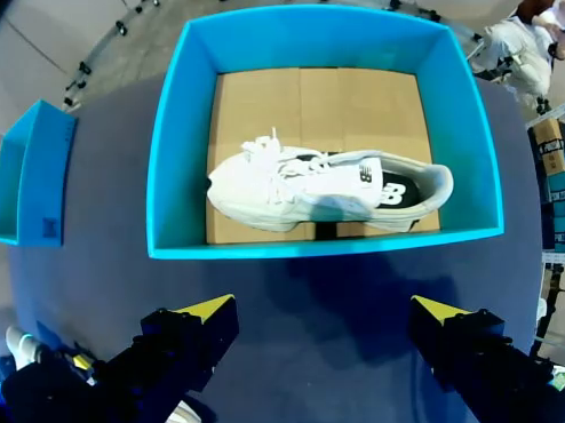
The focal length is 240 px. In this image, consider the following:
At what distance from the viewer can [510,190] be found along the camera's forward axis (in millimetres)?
308

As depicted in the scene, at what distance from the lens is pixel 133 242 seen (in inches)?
14.11

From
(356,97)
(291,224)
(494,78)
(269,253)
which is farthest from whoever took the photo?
(494,78)

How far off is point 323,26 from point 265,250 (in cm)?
29.8

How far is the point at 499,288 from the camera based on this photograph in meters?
0.29

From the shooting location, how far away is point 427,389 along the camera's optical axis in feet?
0.95

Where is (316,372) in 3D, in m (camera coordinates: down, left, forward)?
(0.251, -0.042, 0.313)

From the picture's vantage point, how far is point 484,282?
0.30 m

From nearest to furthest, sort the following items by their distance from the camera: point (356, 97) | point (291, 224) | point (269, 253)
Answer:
point (269, 253) < point (291, 224) < point (356, 97)

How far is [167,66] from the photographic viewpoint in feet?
4.21

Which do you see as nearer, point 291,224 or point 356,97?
point 291,224

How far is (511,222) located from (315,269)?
1.285 ft

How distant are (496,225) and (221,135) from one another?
0.39 metres

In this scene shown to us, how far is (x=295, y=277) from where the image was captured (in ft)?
1.08

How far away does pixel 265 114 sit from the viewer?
0.35 meters

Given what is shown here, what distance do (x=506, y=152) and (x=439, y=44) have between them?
26.8cm

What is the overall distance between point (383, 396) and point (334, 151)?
420 millimetres

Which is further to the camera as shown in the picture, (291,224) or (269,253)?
(291,224)

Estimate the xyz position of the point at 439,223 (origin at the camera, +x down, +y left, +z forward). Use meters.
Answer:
(0.019, -0.242, 0.316)

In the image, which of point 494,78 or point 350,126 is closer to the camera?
point 350,126

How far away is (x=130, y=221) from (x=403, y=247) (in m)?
0.41

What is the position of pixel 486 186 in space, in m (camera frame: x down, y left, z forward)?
(-0.030, -0.231, 0.202)

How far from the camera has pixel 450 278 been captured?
30.8cm
